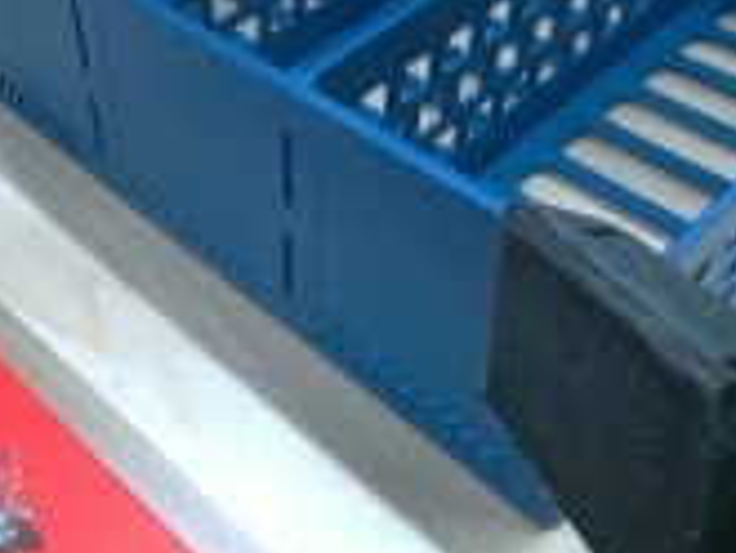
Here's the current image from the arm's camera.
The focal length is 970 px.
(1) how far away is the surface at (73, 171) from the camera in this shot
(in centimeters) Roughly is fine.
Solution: Its depth is about 32 cm.
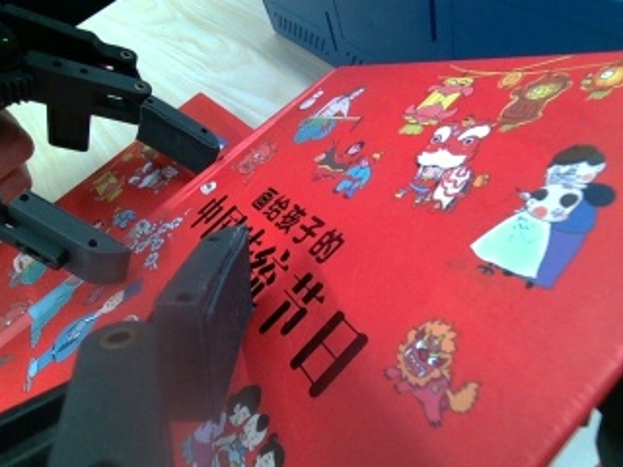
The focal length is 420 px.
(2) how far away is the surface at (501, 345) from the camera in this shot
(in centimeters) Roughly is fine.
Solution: Its depth is about 6 cm.
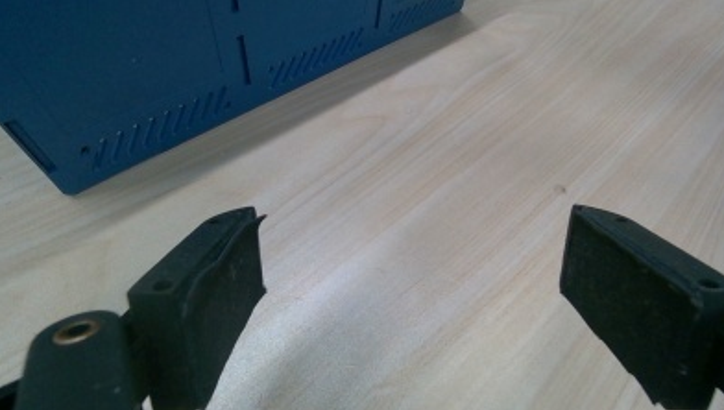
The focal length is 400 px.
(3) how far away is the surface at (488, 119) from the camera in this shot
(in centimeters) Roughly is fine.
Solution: Its depth is about 22 cm.
